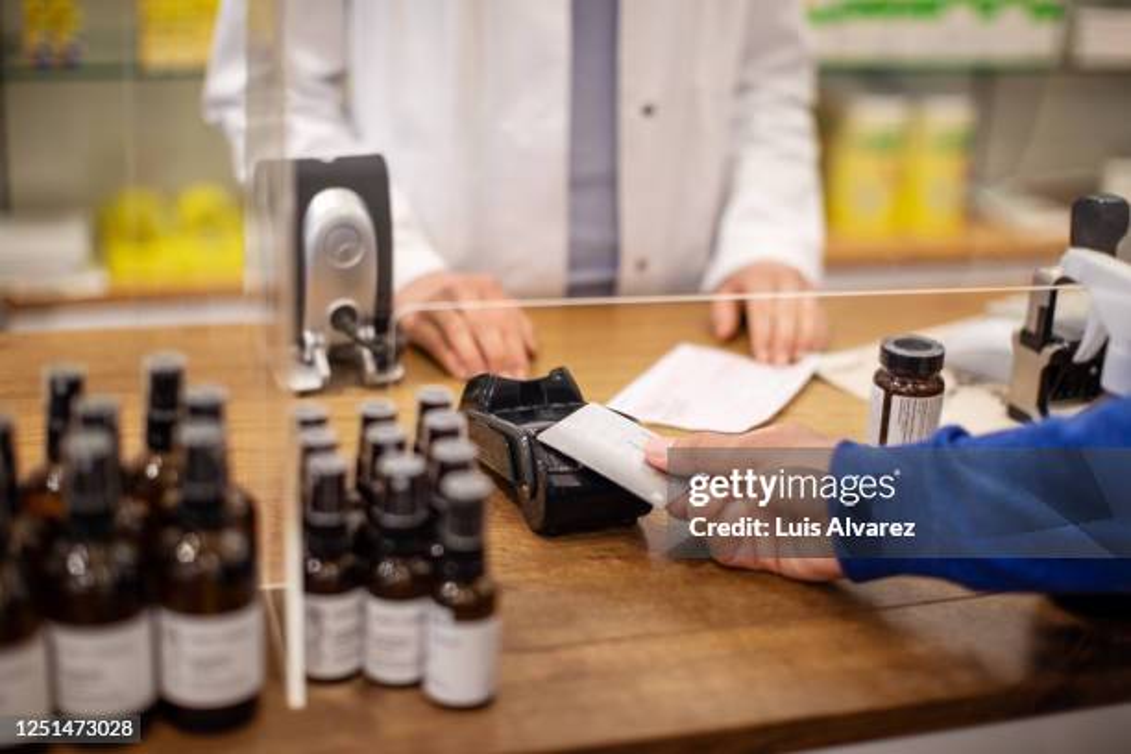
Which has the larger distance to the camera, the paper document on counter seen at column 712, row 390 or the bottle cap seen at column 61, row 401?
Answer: paper document on counter
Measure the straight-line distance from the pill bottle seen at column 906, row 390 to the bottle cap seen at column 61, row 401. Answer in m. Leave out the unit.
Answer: 0.52
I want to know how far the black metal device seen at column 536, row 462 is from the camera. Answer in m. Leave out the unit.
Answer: 1.32
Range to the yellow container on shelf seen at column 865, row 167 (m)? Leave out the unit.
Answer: 2.57
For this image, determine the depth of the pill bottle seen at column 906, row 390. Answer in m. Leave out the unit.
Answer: 1.36
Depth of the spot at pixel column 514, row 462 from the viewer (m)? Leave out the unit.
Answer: 1.35
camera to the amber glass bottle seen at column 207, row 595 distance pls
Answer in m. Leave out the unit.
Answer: 1.10
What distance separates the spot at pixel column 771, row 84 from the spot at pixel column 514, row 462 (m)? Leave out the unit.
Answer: 0.73
